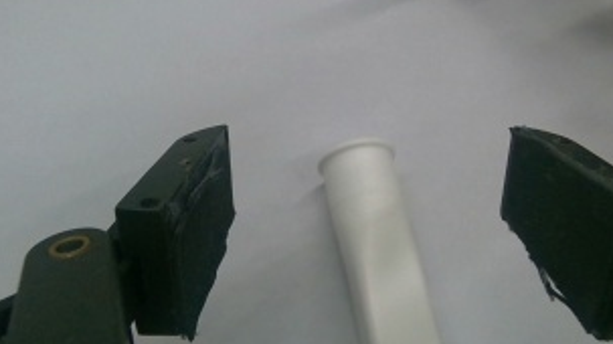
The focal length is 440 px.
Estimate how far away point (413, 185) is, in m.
0.164
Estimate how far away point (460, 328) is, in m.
0.137
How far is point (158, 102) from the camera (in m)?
0.172
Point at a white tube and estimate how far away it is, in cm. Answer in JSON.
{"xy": [381, 258], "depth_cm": 12.4}
